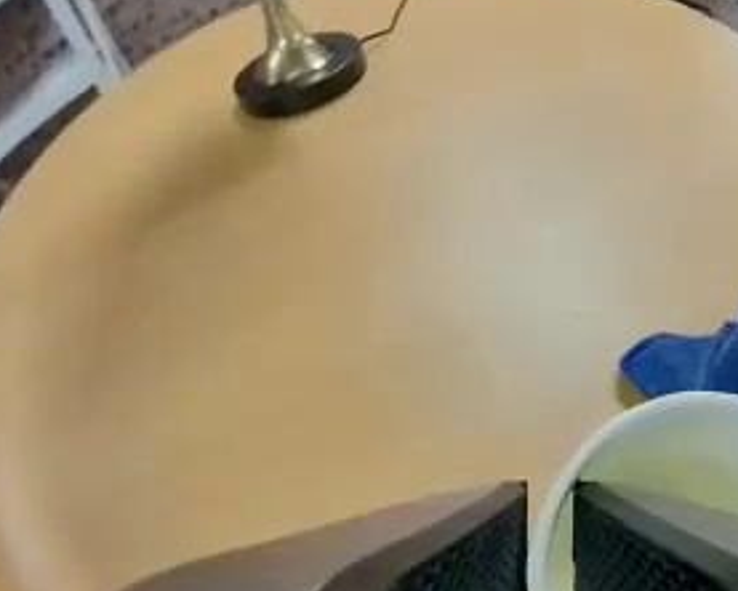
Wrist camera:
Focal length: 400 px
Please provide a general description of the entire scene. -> The photo looks down on a light wooden-coloured table with a curved edge. An object with a brass-coloured stem and a dark round base stands near the far edge, with a thin dark cord beside it. A blue cloth-like item and a pale round container are at the right, and the dark textured jaws of a gripper are visible at the bottom.
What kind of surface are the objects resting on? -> They are resting on a smooth, light tan tabletop.
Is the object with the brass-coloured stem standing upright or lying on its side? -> It is standing upright on its base.
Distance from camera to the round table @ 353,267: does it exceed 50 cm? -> Nope
